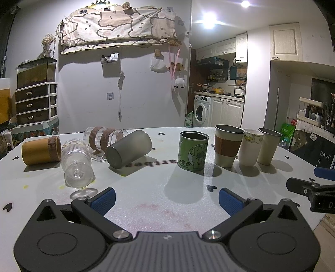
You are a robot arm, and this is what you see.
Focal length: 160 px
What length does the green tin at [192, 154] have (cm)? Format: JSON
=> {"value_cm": 10.4}
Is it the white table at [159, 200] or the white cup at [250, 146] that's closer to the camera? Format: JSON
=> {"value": "white table"}
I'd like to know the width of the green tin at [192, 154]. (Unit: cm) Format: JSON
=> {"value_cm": 6.8}
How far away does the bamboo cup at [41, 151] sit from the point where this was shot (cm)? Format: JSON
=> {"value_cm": 31.9}
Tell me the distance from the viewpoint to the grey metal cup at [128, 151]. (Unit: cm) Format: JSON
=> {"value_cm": 36.2}
